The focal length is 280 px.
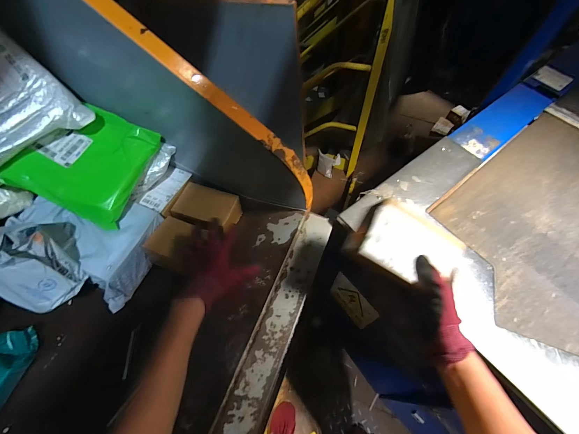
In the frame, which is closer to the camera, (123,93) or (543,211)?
(123,93)

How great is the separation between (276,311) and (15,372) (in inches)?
19.34

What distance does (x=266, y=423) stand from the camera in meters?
1.031

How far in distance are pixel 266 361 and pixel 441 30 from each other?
7.859ft

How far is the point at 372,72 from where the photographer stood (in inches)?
46.26

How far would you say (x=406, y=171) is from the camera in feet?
2.118

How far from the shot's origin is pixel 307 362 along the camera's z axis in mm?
1199

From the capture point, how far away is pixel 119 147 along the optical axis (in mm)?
555

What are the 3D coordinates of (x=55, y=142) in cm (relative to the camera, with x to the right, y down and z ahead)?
(-45.5, -14.4, 53.6)

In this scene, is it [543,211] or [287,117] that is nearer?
[543,211]

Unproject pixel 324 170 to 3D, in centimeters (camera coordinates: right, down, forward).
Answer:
(21.5, -28.3, 167.6)

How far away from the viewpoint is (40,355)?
538 mm

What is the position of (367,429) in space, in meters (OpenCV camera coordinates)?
(0.305, 0.833, 1.082)

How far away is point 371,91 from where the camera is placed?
1232 mm

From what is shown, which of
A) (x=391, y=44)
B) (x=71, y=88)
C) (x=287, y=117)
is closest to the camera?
(x=71, y=88)

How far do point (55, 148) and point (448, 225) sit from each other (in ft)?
2.707

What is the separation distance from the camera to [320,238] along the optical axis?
583 mm

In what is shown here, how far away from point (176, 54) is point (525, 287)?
76.1 cm

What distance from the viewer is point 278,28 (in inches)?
41.43

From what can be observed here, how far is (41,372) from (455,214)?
2.967ft

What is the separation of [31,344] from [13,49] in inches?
21.24

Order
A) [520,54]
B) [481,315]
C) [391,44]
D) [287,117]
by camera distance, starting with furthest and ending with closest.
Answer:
1. [287,117]
2. [391,44]
3. [520,54]
4. [481,315]

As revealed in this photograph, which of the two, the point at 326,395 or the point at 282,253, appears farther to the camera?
the point at 326,395
